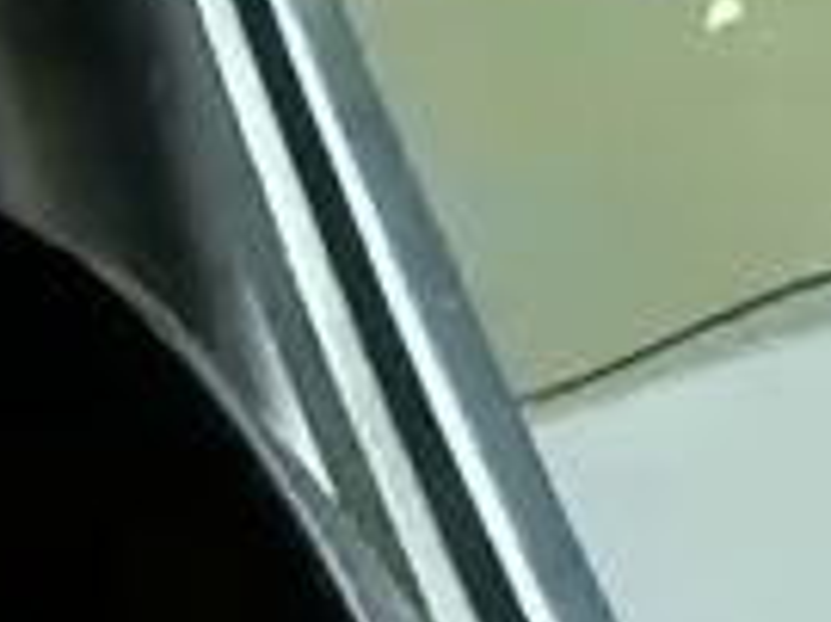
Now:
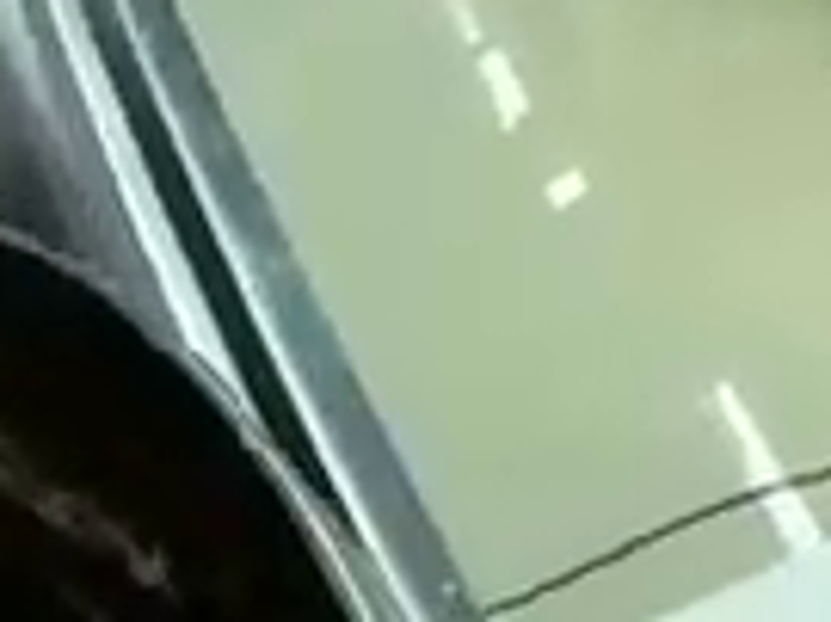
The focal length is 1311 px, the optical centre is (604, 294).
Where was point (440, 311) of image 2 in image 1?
[567, 114]
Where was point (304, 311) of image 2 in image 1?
[336, 25]
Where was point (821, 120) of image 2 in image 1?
out of view
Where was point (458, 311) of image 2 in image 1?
[586, 115]
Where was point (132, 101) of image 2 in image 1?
out of view
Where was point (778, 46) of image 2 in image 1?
out of view
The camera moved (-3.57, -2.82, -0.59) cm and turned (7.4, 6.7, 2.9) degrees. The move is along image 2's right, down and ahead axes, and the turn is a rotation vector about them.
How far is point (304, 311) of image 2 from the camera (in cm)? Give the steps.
In image 1: (336, 25)
Lens distortion: too large to triangulate
Estimated depth: about 36.2 cm
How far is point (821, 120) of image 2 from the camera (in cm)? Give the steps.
In image 1: out of view, so can't triangulate
Estimated depth: about 233.3 cm
